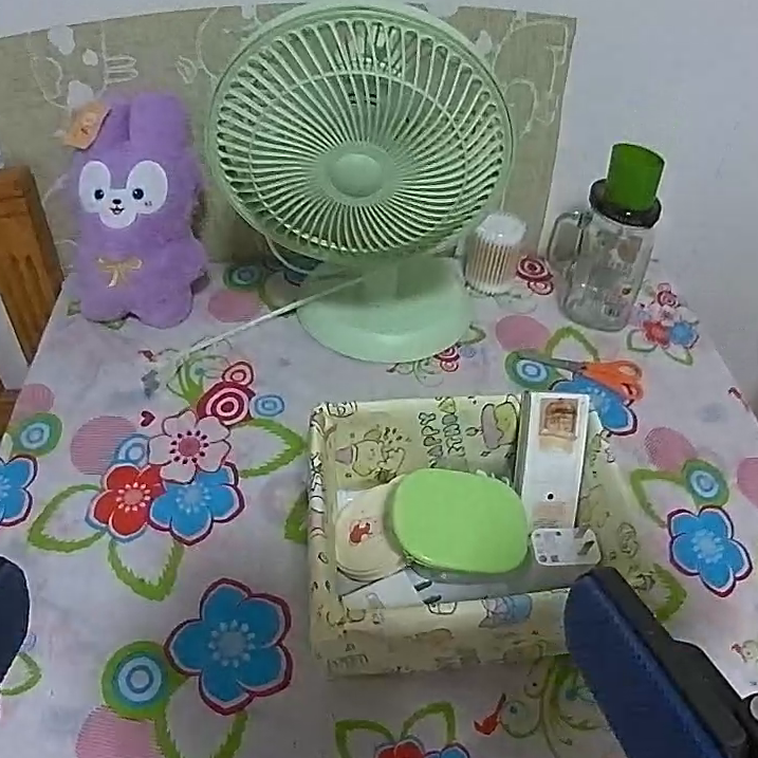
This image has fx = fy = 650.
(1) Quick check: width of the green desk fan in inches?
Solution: 8.2
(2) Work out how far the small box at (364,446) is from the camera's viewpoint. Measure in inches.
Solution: 17.4
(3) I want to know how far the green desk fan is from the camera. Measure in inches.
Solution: 15.5
